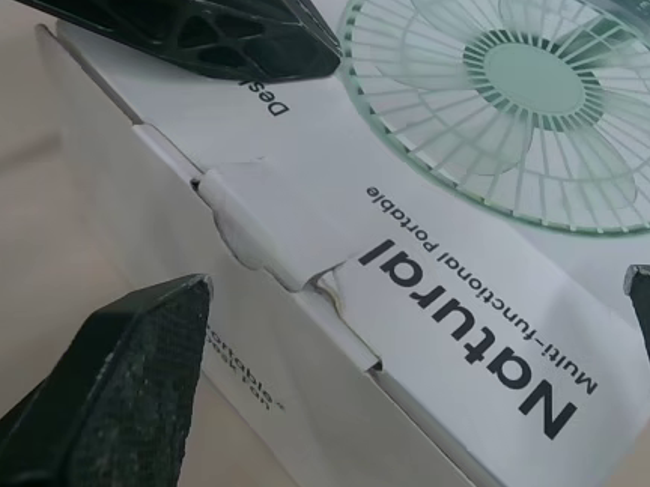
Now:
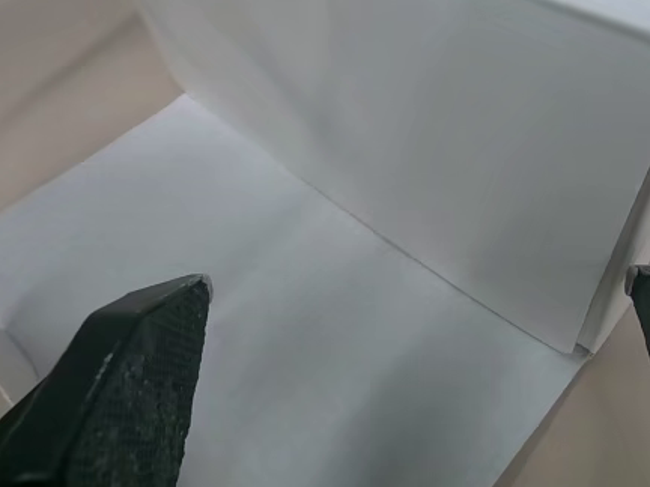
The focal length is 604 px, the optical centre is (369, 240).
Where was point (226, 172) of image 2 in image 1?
hidden
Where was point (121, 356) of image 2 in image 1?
on the gripper
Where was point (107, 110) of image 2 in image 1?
[12, 209]
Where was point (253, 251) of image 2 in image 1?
hidden
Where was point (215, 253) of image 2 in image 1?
hidden
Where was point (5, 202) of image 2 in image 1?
out of view
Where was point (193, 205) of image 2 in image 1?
hidden
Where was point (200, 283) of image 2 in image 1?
on the gripper
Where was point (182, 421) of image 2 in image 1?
on the gripper
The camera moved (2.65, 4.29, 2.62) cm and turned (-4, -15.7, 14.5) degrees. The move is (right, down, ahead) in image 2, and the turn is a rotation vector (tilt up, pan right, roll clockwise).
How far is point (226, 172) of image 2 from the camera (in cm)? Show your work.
In image 1: hidden, so can't triangulate
Depth ≈ 18.1 cm
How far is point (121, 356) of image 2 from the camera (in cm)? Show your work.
In image 1: it moves with the camera, so can't triangulate
Depth ≈ 6.8 cm
